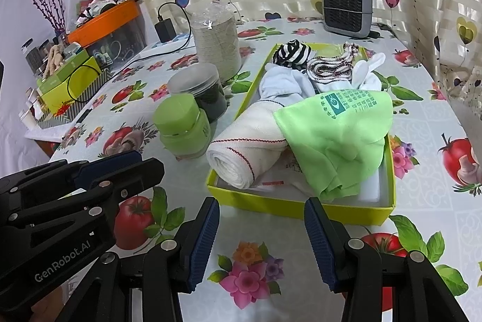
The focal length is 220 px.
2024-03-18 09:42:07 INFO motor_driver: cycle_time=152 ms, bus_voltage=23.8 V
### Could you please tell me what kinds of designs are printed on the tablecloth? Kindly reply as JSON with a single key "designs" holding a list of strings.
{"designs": ["tomatoes", "flowers", "green leaves"]}

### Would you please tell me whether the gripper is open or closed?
The gripper is open.

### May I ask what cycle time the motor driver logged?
The logged cycle time was 152 ms.

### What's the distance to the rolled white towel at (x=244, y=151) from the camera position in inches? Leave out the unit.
6.1

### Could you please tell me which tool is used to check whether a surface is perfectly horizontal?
A spirit level

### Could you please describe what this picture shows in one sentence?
A black gripper is held over a patterned table with a yellow-green tray of folded and rolled cloths, some jars beside it, and other household items in the background.

